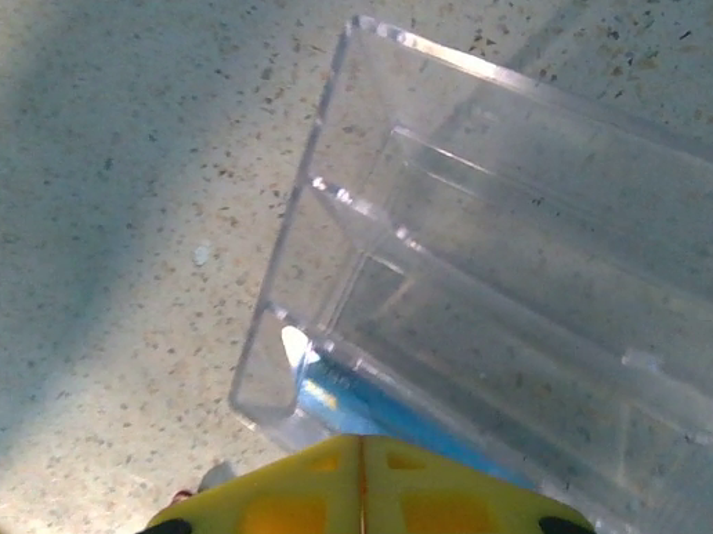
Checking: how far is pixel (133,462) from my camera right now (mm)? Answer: about 224 mm
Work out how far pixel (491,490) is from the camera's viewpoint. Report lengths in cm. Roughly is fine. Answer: about 7 cm
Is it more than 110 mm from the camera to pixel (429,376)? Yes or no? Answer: yes
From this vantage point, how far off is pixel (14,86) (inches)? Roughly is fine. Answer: about 10 in
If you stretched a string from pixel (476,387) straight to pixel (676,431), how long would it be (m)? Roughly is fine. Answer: about 0.05 m
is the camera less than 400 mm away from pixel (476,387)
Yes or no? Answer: yes
